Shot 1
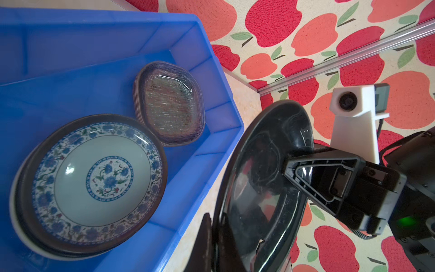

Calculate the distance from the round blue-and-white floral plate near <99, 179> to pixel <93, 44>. about 0.153 meters
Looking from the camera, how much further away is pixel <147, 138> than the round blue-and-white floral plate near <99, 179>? about 0.047 meters
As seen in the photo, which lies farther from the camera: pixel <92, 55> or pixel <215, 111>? pixel <215, 111>
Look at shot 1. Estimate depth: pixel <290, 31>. about 0.472 meters
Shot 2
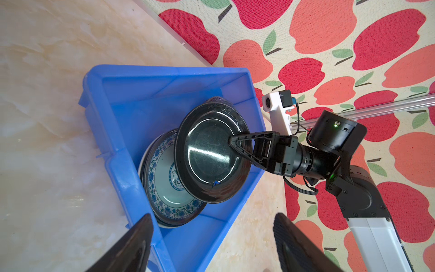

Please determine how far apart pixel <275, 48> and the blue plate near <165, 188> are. about 0.440 meters
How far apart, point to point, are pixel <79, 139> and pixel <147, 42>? about 0.203 meters
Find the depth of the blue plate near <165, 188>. about 0.249 meters
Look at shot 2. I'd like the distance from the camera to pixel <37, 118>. about 0.170 meters
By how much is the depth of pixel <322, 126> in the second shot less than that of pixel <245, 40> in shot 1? 0.202 meters
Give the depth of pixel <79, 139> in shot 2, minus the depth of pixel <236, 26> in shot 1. -0.229 meters
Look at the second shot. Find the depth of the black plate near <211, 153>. about 0.258 meters
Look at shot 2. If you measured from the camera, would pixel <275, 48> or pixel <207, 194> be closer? pixel <207, 194>
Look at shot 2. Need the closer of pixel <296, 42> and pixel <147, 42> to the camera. pixel <147, 42>
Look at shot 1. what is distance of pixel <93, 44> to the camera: about 0.183 meters
